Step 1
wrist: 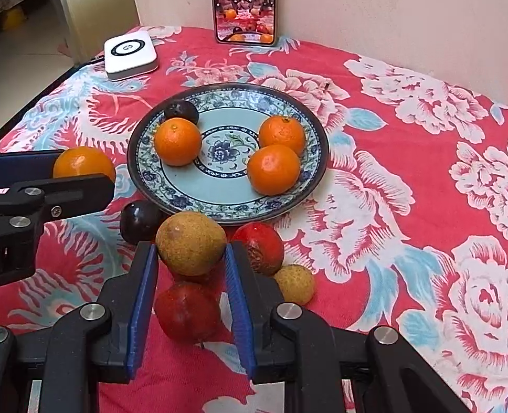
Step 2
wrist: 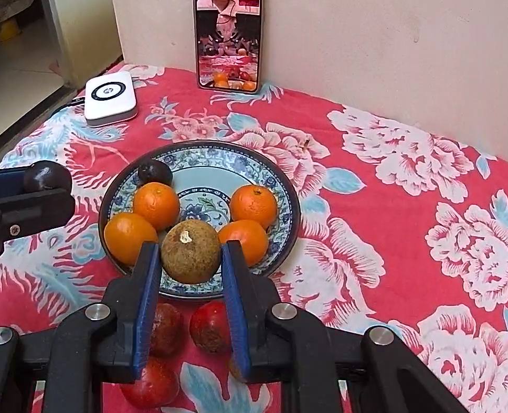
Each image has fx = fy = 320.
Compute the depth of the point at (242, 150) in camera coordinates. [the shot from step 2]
0.278 m or so.
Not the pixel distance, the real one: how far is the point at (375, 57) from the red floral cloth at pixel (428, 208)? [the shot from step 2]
~0.164 m
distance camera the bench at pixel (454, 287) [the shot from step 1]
0.180 m, roughly.
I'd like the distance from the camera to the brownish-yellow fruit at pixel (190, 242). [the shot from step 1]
The camera is 0.113 m from the brownish-yellow fruit at pixel (190, 242).
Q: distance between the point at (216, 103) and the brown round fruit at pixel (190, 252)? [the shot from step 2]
Estimated: 0.266 m.
